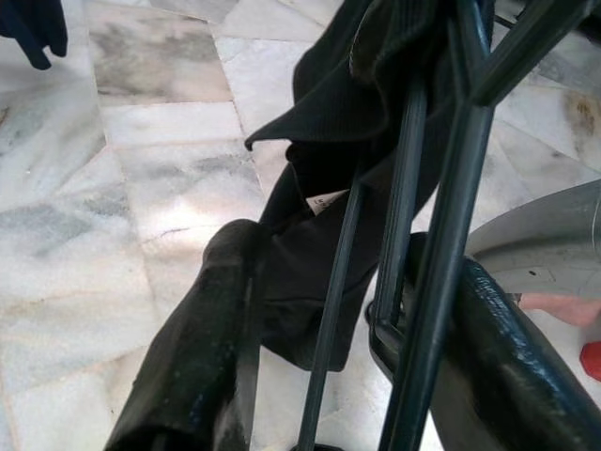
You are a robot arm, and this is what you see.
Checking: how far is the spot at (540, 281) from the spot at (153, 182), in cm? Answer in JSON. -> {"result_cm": 74}
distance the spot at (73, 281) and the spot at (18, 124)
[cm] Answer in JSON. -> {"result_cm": 41}
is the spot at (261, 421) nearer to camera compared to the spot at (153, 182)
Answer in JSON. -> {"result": true}
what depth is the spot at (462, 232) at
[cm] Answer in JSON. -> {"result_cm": 6}
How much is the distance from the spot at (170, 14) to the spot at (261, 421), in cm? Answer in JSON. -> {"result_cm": 104}
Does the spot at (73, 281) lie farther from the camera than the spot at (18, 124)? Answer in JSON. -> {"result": false}
